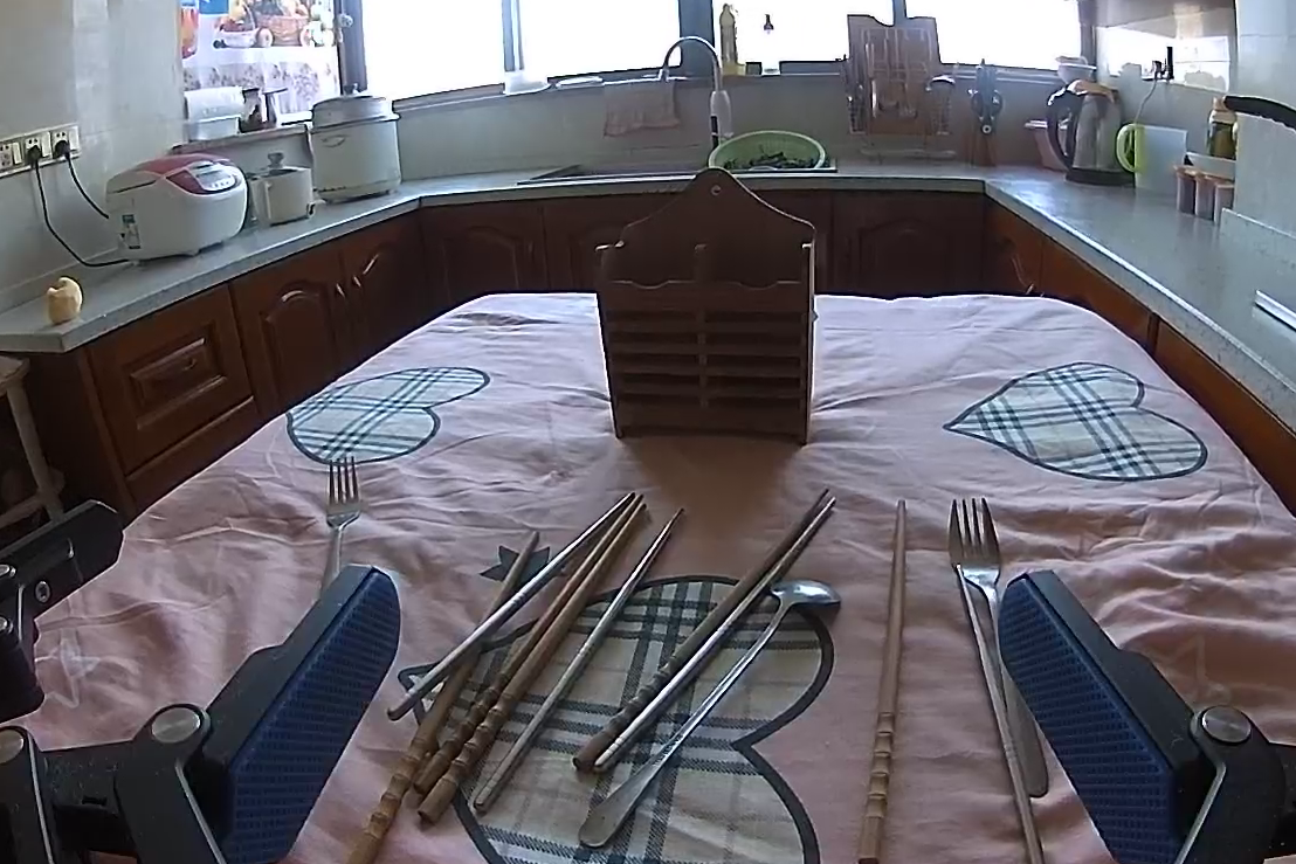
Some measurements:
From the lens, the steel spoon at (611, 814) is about 0.23 m away.
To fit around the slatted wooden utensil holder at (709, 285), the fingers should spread 0.15 m.
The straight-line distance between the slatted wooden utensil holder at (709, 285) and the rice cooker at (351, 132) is 1.75 m.
